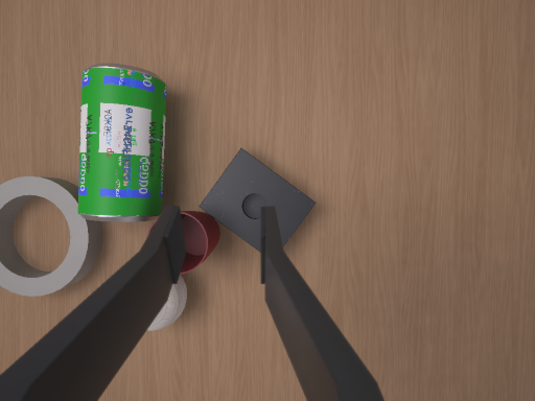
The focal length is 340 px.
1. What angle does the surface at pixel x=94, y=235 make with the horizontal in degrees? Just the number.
90
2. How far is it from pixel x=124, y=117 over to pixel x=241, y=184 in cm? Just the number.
10.6
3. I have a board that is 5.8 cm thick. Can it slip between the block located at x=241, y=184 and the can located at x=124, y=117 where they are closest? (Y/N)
N
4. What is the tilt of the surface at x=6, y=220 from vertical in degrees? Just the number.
0
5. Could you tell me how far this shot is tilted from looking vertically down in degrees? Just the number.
4
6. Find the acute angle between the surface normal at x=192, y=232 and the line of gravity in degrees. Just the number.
0
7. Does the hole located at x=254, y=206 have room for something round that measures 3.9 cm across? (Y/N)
N
